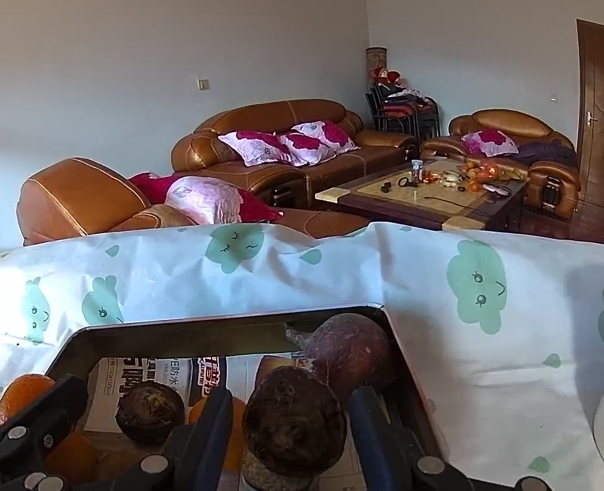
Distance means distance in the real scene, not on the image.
Question: I'm wondering how far the spot at pixel (129, 241) is from the spot at pixel (190, 166).
Answer: Around 7.5 ft.

Question: how much deeper in the frame is the spot at pixel (436, 227) than the spot at pixel (129, 241)
Answer: About 3.4 ft.

Question: distance from camera to the spot at pixel (191, 103)?
Answer: Its depth is about 8.5 ft.

Question: What's the range from the camera to the spot at pixel (295, 46)?
Answer: The depth is 10.6 ft.

Question: From where this photo was taken, how far away is the spot at pixel (190, 166)?
Answer: It's 7.9 ft away.

Question: Which is the far one, the spot at pixel (302, 84) or the spot at pixel (466, 277)?
Answer: Looks like the spot at pixel (302, 84).

